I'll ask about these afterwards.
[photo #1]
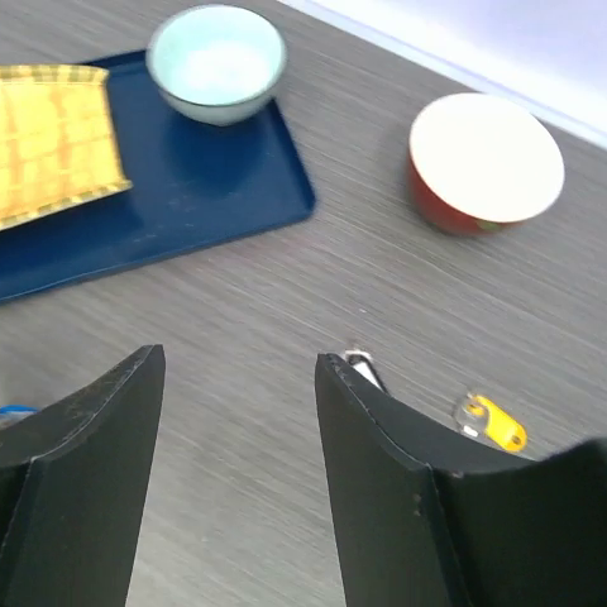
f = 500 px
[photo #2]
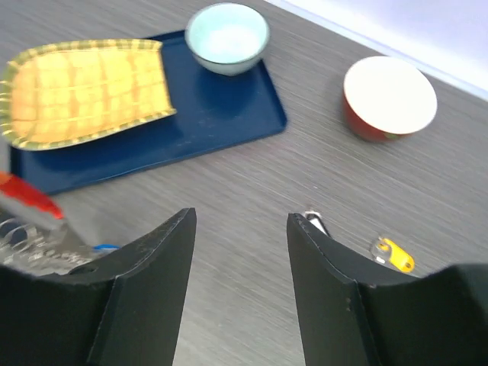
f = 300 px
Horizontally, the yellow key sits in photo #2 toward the right.
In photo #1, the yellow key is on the right.
